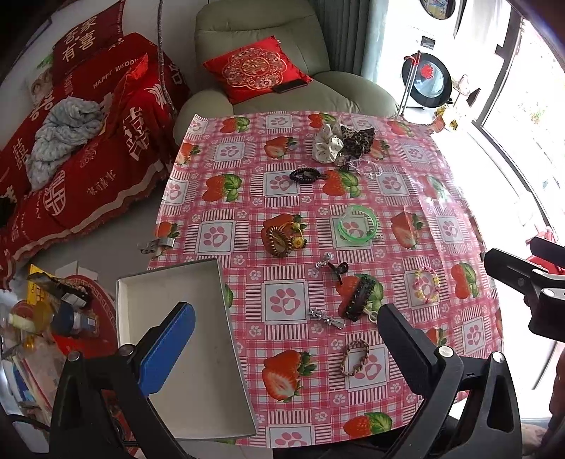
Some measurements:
Query: The strawberry-print tablecloth at <388, 184> or the black hair clip at <358, 298>: which one is farther away from the camera?
Result: The strawberry-print tablecloth, by depth.
Query: The point at <335, 339> or the point at <416, 375>: which one is farther away from the camera?
Result: The point at <335, 339>, by depth.
Query: The empty white box at <198, 371> or the point at <428, 194>: which one is farther away from the camera?
Result: The point at <428, 194>, by depth.
Query: how far is it the point at <416, 375> to the silver star clip at <326, 318>
In centimeters, please. A rough figure will do.
Result: Around 26 centimetres, point to point.
Query: From the camera, how far is the point at <332, 288>? In centimeters, please. A rough figure will do.
Result: About 35 centimetres from the camera.
Query: Is the gap between the camera and the silver star clip at <326, 318> smaller than 50 centimetres? (yes/no)
Result: yes
